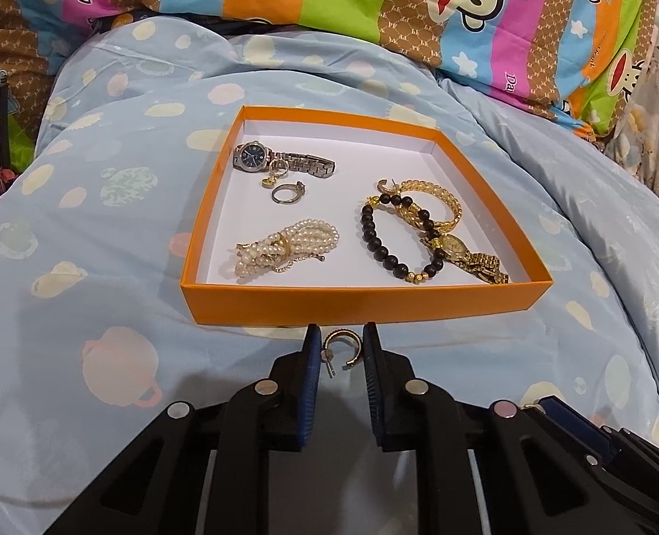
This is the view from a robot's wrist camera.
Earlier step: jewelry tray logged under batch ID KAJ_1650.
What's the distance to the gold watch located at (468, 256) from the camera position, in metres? 0.184 m
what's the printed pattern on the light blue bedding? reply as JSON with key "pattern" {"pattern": "planets and rounded blobs"}
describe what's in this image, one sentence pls A gripper holds a small hoop-shaped piece of jewelry in front of an orange-rimmed tray of watches, bracelets and rings on a bed.
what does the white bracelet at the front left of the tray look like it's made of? pearls or pearl-like beads
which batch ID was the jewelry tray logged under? The jewelry tray was logged under batch ID KAJ_1650.
